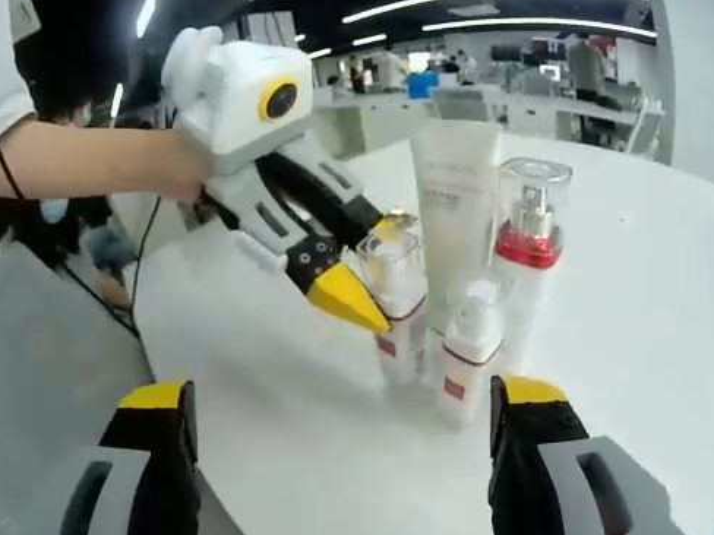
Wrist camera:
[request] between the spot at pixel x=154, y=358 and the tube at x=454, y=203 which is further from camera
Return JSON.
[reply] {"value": "spot at pixel x=154, y=358"}
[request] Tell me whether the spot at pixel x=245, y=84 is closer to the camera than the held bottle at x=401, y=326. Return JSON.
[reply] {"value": true}
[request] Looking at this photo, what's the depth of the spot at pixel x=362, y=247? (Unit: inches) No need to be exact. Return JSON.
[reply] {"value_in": 7}
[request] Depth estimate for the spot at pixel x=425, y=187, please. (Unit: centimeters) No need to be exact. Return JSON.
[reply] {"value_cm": 18}
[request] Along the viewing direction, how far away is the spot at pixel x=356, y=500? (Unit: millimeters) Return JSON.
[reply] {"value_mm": 161}
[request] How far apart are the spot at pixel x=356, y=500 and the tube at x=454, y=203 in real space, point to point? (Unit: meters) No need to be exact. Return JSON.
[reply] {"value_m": 0.20}
